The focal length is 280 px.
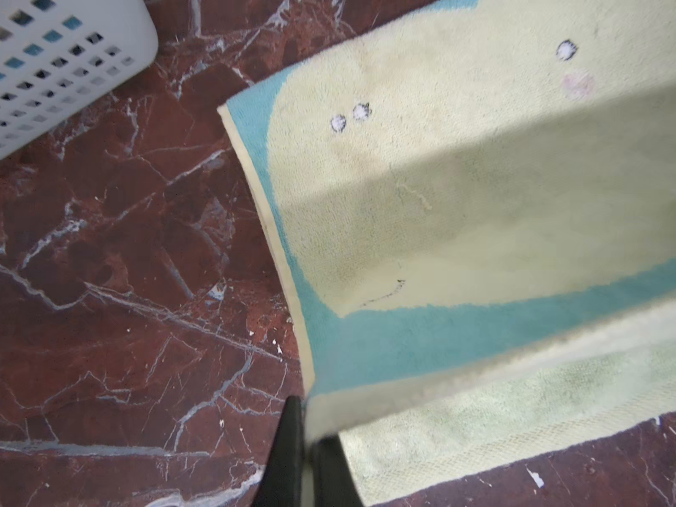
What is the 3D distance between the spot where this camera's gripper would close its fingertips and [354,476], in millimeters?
111

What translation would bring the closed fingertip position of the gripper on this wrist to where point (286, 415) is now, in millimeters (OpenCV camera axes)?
(-5, -6, -11)

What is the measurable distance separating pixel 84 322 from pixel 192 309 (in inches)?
3.02

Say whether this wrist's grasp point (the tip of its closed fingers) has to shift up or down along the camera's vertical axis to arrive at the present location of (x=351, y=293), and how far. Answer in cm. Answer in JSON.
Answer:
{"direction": "up", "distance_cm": 2.9}

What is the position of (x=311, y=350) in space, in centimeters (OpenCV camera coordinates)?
(-1.6, 5.2, 16.4)

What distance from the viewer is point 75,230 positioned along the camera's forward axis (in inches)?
6.90

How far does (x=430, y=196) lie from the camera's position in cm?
16.7

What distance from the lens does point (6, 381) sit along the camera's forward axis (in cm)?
17.6

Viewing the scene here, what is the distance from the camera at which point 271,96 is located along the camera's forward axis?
16.2cm

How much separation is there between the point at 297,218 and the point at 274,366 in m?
0.088

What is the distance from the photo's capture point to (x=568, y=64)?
16.5 cm

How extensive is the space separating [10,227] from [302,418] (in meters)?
0.242

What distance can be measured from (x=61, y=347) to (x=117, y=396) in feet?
0.165

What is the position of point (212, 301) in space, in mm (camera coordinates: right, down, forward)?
(-81, 29, 177)

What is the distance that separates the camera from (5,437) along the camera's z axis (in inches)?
6.97

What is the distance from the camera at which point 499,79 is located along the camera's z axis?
16.6 centimetres

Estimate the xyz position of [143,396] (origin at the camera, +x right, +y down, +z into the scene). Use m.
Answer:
(-0.130, 0.089, 0.178)

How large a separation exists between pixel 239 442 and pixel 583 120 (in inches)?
10.45

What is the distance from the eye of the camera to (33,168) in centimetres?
17.4

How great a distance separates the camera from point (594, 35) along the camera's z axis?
0.539ft

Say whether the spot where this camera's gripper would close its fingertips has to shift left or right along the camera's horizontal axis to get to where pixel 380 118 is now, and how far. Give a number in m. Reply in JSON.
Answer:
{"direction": "right", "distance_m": 0.033}

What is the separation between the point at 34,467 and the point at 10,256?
138 mm
